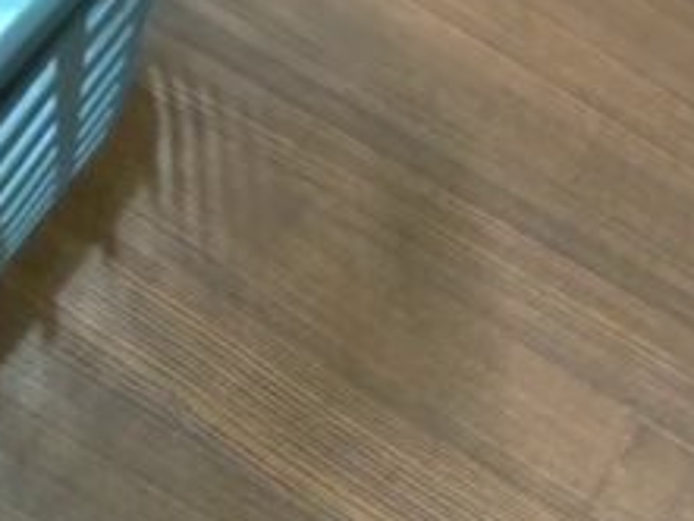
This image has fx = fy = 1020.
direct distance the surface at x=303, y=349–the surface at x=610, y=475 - 13.5 cm.
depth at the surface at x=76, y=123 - 29.5 cm.
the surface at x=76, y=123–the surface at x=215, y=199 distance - 11.4 cm.
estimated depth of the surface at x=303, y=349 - 40.0 cm.
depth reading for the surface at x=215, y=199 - 40.4 cm.
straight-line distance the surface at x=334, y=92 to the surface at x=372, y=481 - 15.9 cm.
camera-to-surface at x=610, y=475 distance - 41.5 cm.
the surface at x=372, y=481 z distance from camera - 39.5 cm.
